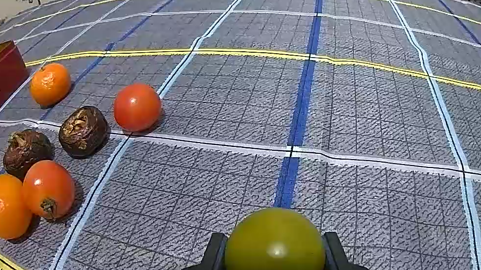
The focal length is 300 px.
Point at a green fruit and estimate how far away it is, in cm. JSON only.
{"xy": [275, 256], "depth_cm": 9.3}
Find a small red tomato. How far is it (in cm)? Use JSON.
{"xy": [137, 104], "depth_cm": 16.5}
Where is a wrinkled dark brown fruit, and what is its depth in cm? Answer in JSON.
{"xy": [85, 131], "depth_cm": 16.1}
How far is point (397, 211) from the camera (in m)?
0.139
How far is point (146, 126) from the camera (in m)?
0.175
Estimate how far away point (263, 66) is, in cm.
22.9
